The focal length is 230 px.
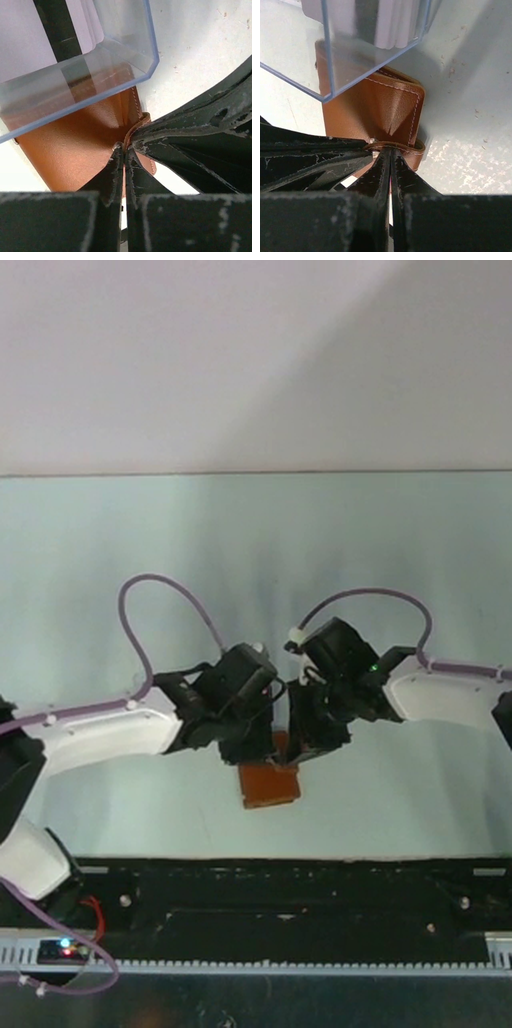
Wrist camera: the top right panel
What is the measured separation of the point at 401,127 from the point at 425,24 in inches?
2.35

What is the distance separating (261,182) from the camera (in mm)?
87

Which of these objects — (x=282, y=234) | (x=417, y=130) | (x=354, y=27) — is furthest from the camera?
(x=417, y=130)

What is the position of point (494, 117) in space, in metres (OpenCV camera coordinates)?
(0.054, -0.004, 0.111)

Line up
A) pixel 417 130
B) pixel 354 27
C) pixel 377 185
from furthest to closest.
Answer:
pixel 417 130, pixel 354 27, pixel 377 185

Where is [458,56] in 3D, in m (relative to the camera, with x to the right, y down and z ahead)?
(0.034, -0.033, 0.105)

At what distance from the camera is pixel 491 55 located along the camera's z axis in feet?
0.316

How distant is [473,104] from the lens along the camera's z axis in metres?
0.114

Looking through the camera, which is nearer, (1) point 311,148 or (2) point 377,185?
(2) point 377,185

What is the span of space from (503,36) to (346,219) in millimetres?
93

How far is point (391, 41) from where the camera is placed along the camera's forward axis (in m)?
0.102

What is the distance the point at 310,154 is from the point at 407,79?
2.57 inches

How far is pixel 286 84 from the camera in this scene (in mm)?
212

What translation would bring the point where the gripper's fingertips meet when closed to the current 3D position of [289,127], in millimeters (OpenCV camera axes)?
(-113, -16, 111)

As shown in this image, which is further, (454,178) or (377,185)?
(454,178)

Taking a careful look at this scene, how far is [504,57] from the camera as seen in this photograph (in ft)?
0.308

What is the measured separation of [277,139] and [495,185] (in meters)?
0.122

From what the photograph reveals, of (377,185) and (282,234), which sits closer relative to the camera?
(282,234)

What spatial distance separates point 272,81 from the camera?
224mm

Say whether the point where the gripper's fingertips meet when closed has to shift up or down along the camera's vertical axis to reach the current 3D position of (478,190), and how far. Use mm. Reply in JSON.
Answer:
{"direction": "down", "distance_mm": 23}

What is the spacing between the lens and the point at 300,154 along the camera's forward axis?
10.7 cm

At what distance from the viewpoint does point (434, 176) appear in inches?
6.30

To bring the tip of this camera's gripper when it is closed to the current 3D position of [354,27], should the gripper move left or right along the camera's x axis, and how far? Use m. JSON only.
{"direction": "left", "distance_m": 0.018}

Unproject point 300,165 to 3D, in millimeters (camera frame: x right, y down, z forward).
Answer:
(-39, 18, 104)

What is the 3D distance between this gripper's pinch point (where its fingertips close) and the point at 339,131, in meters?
0.048

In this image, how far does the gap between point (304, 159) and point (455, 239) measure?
9.0 cm

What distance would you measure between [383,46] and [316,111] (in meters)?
0.122
